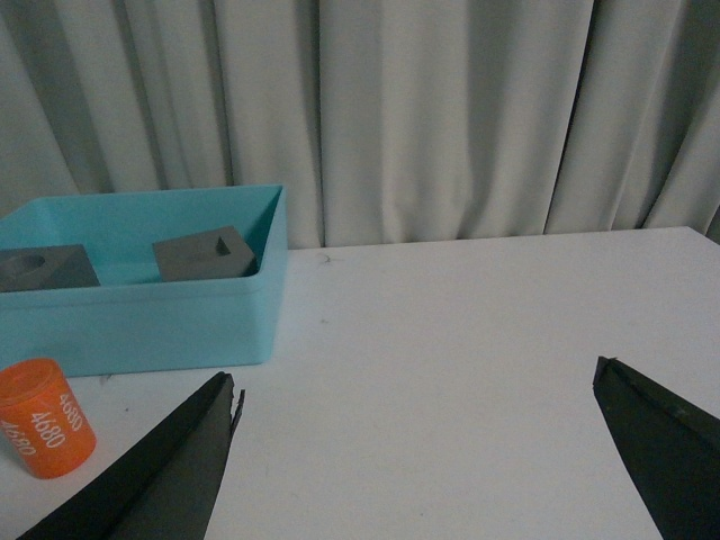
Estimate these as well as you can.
Say the turquoise plastic bin at pixel (53, 329) is blown rightward. Does it drift toward the middle or the edge of the image? the middle
If the camera panned right, would the turquoise plastic bin at pixel (53, 329)'s distance from the centre of the view grow? yes
